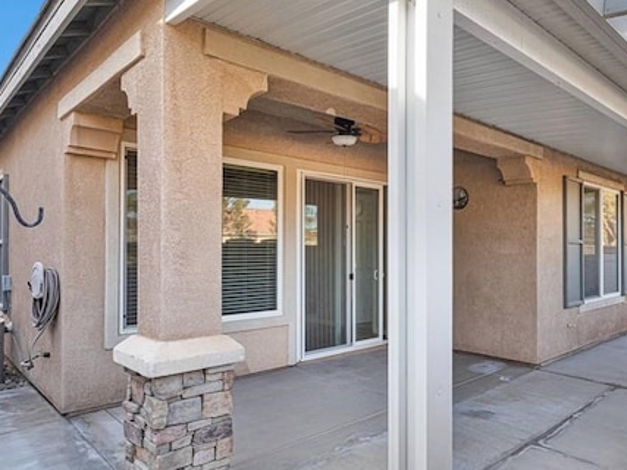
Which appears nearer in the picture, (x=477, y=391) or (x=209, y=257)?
(x=209, y=257)

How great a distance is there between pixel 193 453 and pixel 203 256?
113cm

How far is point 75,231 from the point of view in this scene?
474cm

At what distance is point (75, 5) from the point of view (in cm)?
362

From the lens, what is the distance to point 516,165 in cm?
623

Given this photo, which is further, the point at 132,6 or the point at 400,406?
the point at 132,6

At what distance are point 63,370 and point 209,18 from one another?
333cm

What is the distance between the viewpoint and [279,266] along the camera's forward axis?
6133mm

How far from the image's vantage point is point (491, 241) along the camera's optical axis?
681 cm

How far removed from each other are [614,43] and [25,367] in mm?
6177

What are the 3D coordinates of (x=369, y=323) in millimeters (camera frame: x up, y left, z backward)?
(-1276, -823, -7340)

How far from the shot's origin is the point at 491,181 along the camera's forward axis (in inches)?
267

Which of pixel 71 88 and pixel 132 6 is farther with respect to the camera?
pixel 71 88

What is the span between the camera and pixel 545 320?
644cm

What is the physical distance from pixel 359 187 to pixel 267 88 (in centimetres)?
367

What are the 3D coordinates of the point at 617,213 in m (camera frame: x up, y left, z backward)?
(0.37, -5.41, -8.50)

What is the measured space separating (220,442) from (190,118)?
195 centimetres

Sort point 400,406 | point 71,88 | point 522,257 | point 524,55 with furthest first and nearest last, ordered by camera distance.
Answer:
point 522,257
point 71,88
point 524,55
point 400,406

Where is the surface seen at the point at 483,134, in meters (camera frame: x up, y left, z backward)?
(1.11, -1.88, -5.37)

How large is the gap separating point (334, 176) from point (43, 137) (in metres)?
3.29

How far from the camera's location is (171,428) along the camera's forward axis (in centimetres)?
296

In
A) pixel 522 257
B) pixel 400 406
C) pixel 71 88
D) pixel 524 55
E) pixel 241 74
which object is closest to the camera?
pixel 400 406

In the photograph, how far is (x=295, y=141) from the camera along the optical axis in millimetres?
6218
